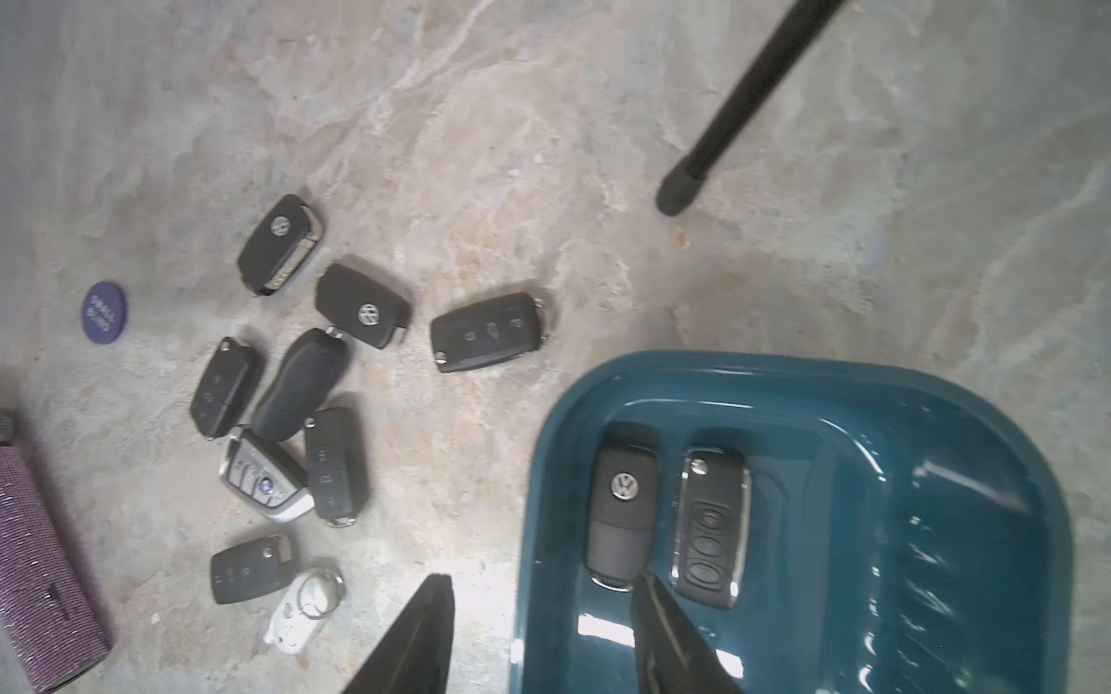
Counting pixel columns from the left edge, does the black key at (364,309) come before the middle column? -> yes
If you slide a card upward over the picture from the bottom, which of the black key at (364,309) or the chrome-edged car key at (264,478) disappears sooner? -> the chrome-edged car key
